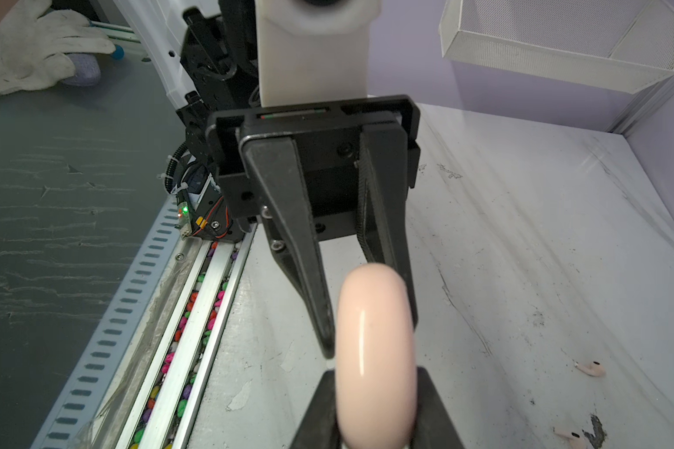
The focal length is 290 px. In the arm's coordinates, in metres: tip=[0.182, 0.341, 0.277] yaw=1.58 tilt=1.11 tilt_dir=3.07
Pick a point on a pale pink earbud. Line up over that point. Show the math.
Pale pink earbud: pixel (577, 443)
Going straight down, the gripper lands at: (373, 385)
Gap right in the picture ≈ 0.267 m
Gap up in the picture ≈ -0.007 m
Picture right, in the arm's axes = (cos(yaw), sin(yaw)) = (cos(1.58), sin(1.58)) = (-0.009, 1.000)
Picture up, in the arm's axes = (-sin(yaw), cos(yaw)) = (-1.000, -0.009)
Move = gap right * picture right + gap up * picture up = 0.267 * (-0.009, 1.000) + (-0.007) * (-1.000, -0.009) = (0.005, 0.267) m
New position = tip + move = (0.182, 0.341) + (0.005, 0.267) = (0.187, 0.608) m
Distance to move = sqrt(0.005^2 + 0.267^2) = 0.267 m
Already lined up (within 0.02 m)? 0.267 >= 0.02, so no
